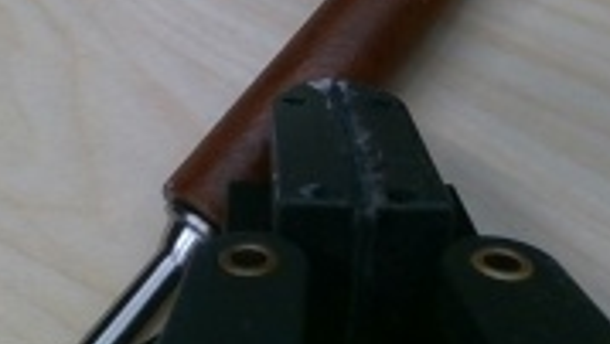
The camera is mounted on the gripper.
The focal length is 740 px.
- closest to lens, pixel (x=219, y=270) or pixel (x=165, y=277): Pixel (x=219, y=270)
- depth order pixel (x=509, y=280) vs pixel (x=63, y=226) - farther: Pixel (x=63, y=226)
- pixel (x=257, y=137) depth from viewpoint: 9.4 cm
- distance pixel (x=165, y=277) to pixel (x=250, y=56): 4.5 cm
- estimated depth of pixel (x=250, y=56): 13.2 cm
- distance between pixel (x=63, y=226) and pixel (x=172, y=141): 2.3 cm
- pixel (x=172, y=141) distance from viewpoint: 12.6 cm
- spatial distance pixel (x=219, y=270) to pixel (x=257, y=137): 2.8 cm
